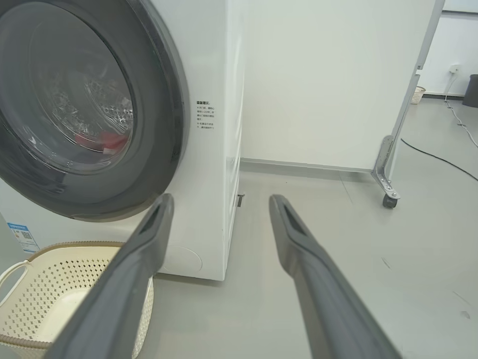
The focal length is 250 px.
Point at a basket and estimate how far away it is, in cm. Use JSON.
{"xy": [22, 323], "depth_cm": 46.1}
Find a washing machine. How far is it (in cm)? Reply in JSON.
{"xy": [90, 85], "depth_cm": 44.4}
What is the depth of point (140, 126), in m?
0.378
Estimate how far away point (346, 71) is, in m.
0.811
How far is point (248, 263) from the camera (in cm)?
66.8
